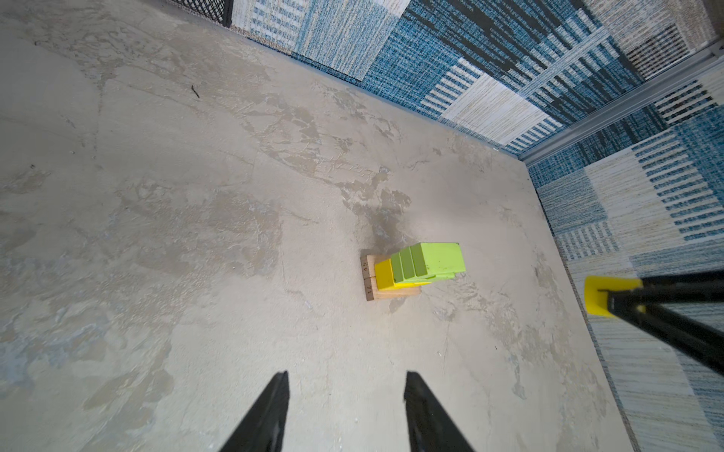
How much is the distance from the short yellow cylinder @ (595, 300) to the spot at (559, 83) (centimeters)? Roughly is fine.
Roughly 52 cm

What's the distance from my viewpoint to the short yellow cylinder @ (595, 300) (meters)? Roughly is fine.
Roughly 0.20 m

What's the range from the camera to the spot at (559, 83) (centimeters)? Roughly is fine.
Roughly 53 cm

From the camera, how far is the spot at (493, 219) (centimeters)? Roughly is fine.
Roughly 52 cm

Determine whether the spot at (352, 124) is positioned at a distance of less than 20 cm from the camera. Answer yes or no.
No

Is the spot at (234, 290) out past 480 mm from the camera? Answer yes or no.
No

